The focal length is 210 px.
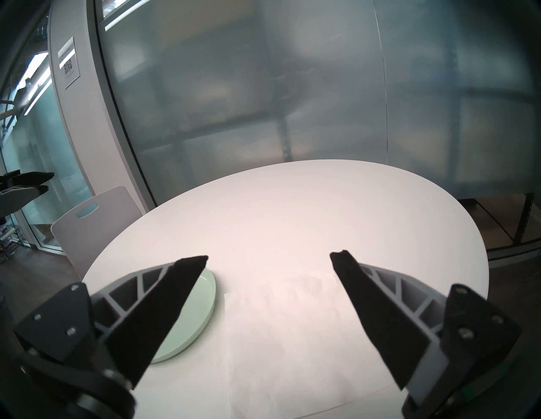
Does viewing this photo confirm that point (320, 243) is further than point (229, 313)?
Yes

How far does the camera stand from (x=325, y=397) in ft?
0.565

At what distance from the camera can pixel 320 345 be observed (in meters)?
0.226

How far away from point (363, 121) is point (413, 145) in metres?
0.241

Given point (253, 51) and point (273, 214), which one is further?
point (253, 51)

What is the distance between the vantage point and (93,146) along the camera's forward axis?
1178mm

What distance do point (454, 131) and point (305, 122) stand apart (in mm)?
649

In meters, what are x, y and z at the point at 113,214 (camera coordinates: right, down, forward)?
(-0.831, 0.040, 1.028)

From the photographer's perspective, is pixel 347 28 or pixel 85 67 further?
pixel 85 67

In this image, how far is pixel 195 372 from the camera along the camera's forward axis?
218 millimetres

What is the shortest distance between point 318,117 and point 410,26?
515mm

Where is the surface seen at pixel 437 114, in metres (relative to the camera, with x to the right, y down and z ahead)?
(0.698, -0.379, 0.718)

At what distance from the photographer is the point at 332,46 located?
28.23 inches

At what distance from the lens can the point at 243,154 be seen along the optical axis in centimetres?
106.2

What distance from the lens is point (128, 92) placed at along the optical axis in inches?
40.57

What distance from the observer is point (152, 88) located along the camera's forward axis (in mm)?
993

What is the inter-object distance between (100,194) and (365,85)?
1.365 m
